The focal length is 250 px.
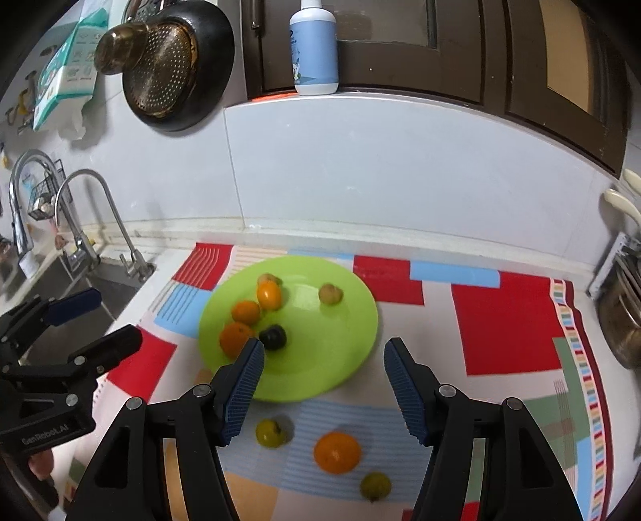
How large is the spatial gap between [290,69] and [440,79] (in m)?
0.218

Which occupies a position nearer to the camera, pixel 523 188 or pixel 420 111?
pixel 420 111

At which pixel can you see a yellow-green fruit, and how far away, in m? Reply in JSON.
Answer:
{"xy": [269, 432], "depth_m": 0.178}

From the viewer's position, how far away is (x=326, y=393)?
230mm

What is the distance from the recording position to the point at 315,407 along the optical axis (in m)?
0.219

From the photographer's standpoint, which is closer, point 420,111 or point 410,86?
point 420,111

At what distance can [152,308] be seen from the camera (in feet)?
0.981

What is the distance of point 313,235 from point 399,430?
0.942 ft

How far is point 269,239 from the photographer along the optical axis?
0.387 meters

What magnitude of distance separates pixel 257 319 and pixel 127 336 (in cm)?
18.6

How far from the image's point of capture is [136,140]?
0.303m

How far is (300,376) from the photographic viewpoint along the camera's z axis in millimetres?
235

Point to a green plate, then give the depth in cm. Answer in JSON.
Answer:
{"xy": [332, 353], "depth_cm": 25.5}

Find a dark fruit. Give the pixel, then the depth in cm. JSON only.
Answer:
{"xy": [273, 336], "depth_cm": 25.3}

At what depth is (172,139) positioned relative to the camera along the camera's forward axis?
0.302m

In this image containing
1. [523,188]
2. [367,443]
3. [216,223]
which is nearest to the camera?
[367,443]

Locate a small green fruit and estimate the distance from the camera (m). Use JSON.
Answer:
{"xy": [374, 485], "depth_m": 0.140}

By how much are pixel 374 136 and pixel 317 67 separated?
0.117 metres

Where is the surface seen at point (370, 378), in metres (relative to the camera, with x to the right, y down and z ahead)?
(0.048, 0.108, 0.240)

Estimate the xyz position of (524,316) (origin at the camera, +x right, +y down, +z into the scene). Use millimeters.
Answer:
(301, 61, 277)

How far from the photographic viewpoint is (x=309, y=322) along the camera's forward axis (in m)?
0.294
